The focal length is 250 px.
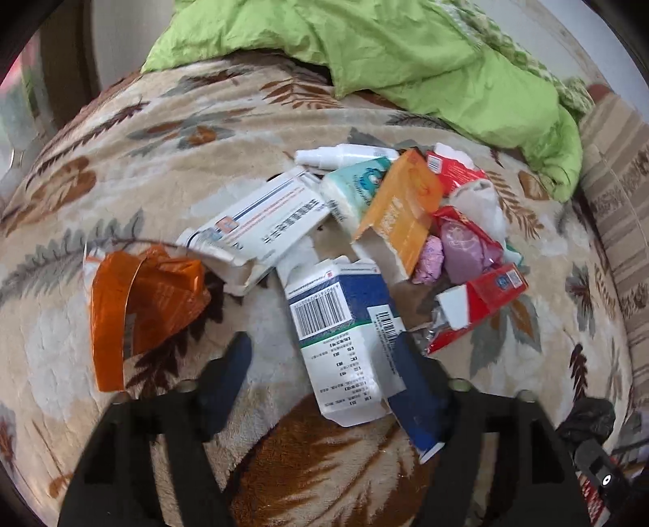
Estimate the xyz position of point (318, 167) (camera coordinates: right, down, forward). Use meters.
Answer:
(-0.005, -0.094, 0.214)

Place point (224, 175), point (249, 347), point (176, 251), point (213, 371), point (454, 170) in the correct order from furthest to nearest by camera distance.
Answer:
point (454, 170) → point (224, 175) → point (176, 251) → point (249, 347) → point (213, 371)

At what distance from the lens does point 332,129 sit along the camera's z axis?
0.26 meters

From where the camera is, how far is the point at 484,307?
116 millimetres

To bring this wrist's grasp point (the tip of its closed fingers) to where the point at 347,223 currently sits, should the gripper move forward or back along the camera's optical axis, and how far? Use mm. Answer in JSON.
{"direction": "forward", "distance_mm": 40}

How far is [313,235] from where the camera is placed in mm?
178

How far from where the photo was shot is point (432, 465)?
10.7 cm

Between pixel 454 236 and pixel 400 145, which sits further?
pixel 400 145

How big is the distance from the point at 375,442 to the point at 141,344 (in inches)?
5.27

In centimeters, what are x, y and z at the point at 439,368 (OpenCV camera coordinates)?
(4.5, 3.8, 8.4)

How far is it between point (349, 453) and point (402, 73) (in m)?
0.48

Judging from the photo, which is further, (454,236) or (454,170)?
(454,170)

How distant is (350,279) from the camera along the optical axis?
0.414 feet

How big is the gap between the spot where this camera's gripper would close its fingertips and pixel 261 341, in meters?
0.04

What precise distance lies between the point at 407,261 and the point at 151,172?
9.02 inches

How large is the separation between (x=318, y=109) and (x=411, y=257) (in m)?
0.24

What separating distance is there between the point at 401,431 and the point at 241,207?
0.18 metres

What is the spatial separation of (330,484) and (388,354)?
7.9 cm

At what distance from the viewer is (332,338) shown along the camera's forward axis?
0.12 metres

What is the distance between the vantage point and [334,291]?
123mm

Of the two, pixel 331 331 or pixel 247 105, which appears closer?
pixel 331 331

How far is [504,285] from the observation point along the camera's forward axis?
127 mm

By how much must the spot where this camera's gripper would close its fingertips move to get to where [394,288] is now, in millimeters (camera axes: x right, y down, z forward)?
(51, -22, 42)

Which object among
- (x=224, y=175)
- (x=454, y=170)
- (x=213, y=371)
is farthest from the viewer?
(x=454, y=170)

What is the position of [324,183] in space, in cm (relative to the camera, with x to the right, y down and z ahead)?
(0.0, -6.4, 17.6)

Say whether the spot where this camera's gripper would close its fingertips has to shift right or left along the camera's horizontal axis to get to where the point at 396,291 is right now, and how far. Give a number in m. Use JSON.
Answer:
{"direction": "right", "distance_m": 0.052}

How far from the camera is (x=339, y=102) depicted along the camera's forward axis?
1.033 feet
